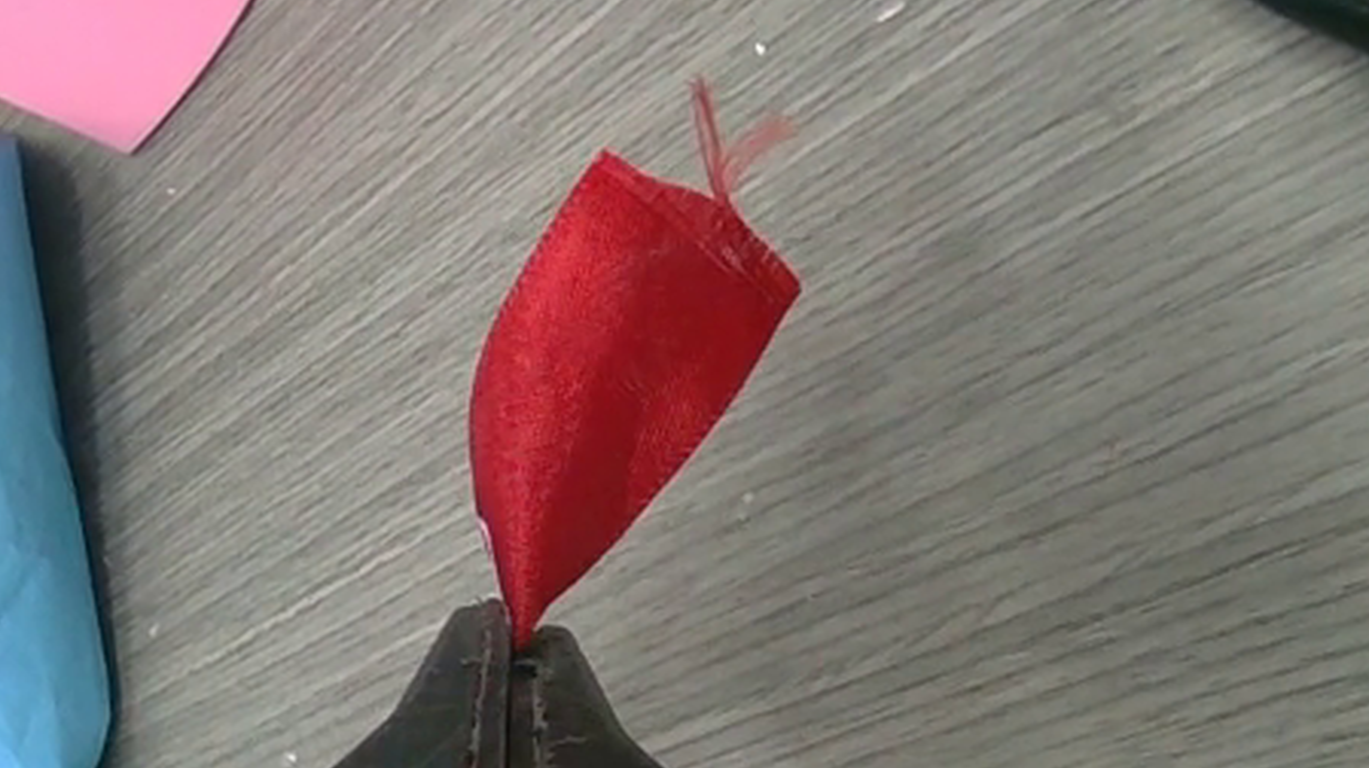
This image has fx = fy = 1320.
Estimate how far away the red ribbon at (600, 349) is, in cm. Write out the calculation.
Actual size ~ 2.4 cm
Edge pixels: (511, 293), (715, 421)
Apparent size = sqrt((715 - 511)**2 + (421 - 293)**2) = 241 px
Depth = focal length * actual size / apparent size = 1320 * 2.4 / 241 = 13.1 cm
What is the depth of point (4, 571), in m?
0.285
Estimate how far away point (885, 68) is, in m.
0.194
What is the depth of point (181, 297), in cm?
30.1
